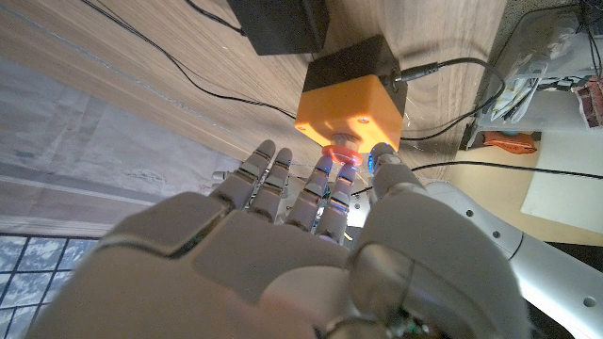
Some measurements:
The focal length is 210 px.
Going by depth from the camera, is the black power adapter seen at (278,22) the nearer one relative to the round button seen at (341,152)? yes
Based on this photo, what's the distance between the round button seen at (341,152) and the point at (382,59)? Round it. Spell it out. seven centimetres
distance from camera to the point at (382,59)? Round it. Spell it out. sixteen centimetres
